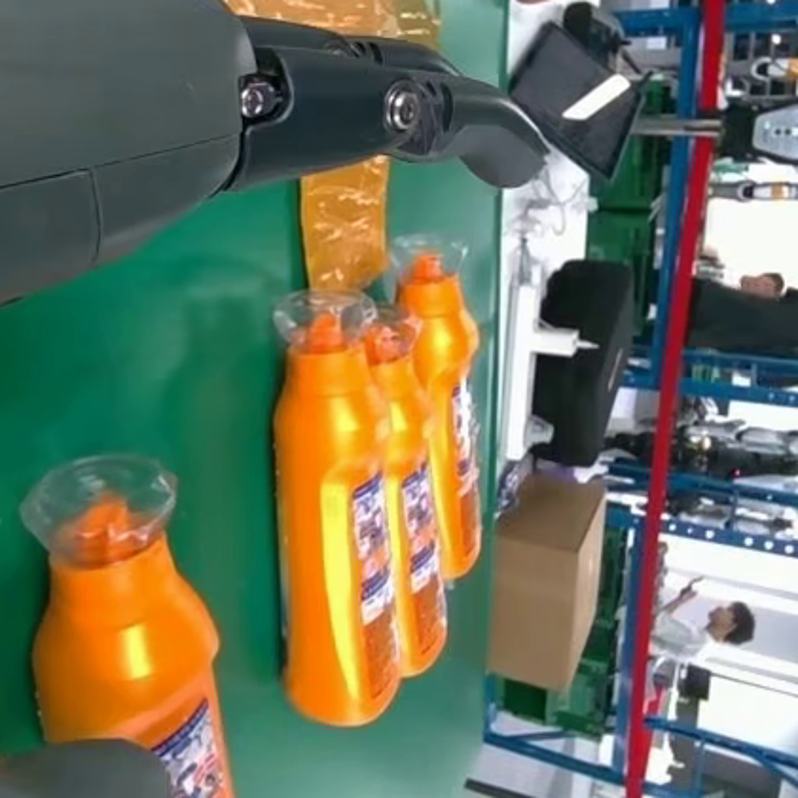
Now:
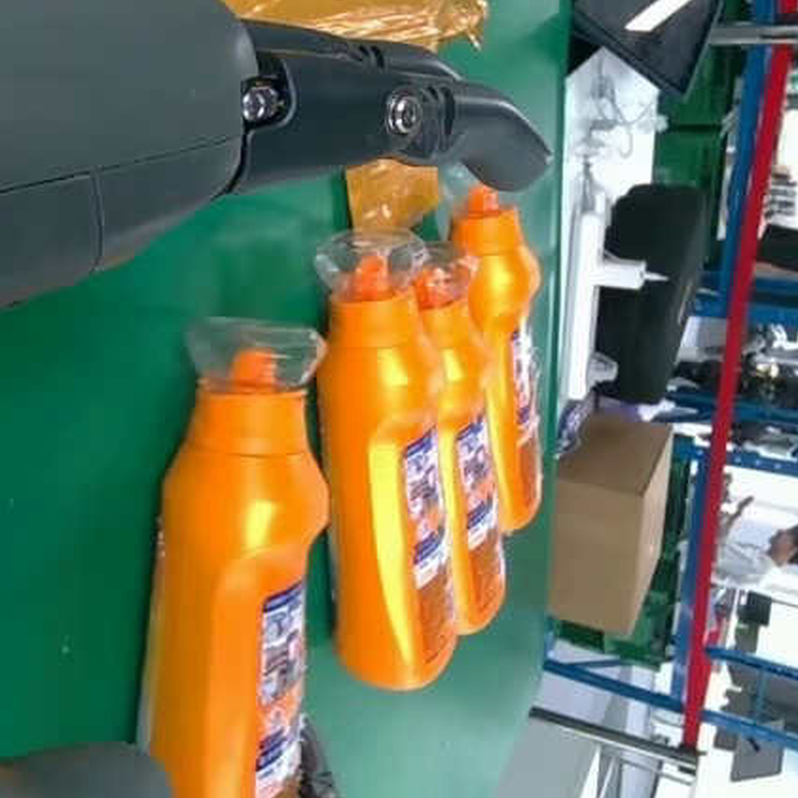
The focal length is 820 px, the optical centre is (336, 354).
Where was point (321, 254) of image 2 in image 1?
[280, 311]
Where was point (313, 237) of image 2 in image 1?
[273, 295]
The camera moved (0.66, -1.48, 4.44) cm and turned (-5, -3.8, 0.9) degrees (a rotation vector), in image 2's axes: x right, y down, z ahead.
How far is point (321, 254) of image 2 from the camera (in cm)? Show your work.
Same point in image 1: (280, 311)
Lens distortion: small
Without the rotation = (280, 311) rotated by (5, 3.8, -0.9) degrees = (333, 239)
Parallax in y = 239 − 254 = -15 px
Pixels from centre = 239 − 354 = -115 px
Depth = (focal length × move down − pixels from centre × move ahead) ÷ parallax = (820 × (-1.48) − (-115) × 4.44) ÷ (-15) = (-1213.6 − (-510.6)) ÷ (-15) = -703 ÷ (-15) = 46.9 cm
